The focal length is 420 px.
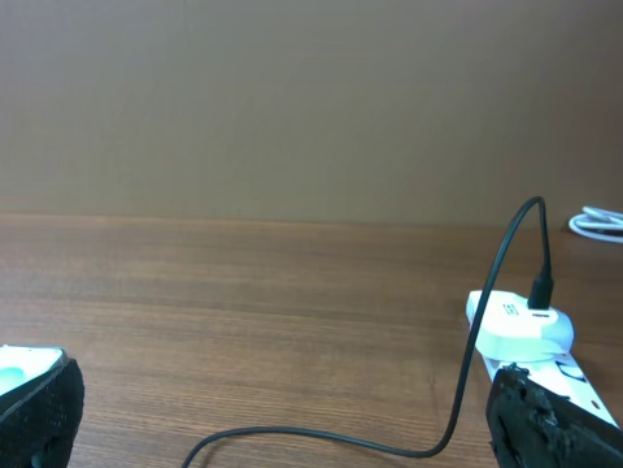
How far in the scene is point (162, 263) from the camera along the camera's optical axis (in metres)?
0.530

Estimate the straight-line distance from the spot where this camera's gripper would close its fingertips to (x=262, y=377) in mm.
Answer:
276

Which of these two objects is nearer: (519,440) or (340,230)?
(519,440)

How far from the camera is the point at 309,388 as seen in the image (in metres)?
0.345

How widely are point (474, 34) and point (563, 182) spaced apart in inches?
9.72

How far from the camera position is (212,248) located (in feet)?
1.867

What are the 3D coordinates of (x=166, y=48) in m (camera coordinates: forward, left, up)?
(0.560, 0.198, 0.252)

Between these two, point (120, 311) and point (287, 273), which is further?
point (287, 273)

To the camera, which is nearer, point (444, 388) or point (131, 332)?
point (444, 388)

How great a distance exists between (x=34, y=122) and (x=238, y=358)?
0.512 m

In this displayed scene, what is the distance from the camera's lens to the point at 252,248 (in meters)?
0.570

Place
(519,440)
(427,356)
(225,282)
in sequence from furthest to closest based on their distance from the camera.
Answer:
(225,282), (427,356), (519,440)

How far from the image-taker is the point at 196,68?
1.868 feet

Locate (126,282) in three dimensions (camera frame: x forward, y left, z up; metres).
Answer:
(0.487, 0.220, -0.058)

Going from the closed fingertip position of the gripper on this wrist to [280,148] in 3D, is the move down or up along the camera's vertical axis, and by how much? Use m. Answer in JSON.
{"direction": "up", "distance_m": 0.158}

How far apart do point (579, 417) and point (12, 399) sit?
9.7 centimetres

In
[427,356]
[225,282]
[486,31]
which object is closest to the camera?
[427,356]

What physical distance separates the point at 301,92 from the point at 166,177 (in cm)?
24.4

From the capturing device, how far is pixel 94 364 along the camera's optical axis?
0.364 metres

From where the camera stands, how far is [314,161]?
0.619 m

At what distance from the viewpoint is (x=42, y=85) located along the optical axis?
0.589 meters

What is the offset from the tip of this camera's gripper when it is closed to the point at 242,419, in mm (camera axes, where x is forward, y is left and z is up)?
(220, 47, -105)

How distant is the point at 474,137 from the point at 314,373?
0.409 meters

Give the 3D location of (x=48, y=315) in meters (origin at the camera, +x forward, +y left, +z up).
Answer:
(0.426, 0.278, -0.086)

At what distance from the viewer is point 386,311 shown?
1.458ft

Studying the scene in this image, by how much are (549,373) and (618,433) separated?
302 millimetres

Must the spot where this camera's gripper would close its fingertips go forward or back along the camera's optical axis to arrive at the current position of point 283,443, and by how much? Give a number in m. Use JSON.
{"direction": "forward", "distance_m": 0.203}
